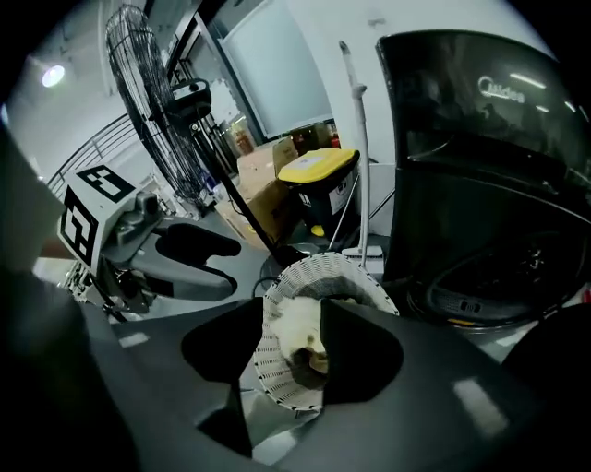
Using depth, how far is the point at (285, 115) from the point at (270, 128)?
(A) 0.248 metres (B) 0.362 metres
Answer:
(A) 0.248 metres
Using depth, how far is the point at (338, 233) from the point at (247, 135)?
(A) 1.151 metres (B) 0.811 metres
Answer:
(A) 1.151 metres
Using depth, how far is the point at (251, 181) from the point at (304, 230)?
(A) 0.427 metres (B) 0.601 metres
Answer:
(B) 0.601 metres
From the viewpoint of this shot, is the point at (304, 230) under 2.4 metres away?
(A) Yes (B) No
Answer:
(A) Yes
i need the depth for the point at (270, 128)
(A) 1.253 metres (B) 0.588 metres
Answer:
(A) 1.253 metres
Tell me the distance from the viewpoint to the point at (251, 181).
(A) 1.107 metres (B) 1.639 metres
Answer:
(A) 1.107 metres
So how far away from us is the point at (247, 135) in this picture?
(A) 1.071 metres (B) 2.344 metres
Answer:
(A) 1.071 metres
